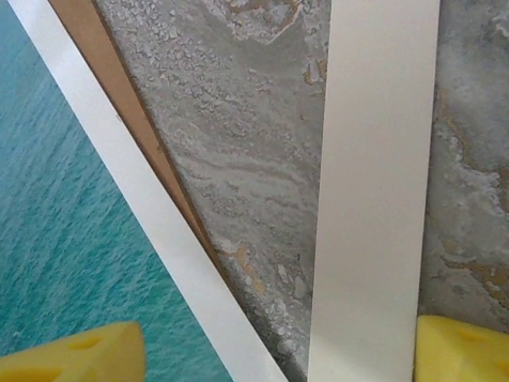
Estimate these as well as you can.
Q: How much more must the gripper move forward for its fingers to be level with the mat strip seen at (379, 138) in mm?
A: 24 mm.
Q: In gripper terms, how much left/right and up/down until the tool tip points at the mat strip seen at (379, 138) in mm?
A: Right: 24 mm; up: 39 mm.
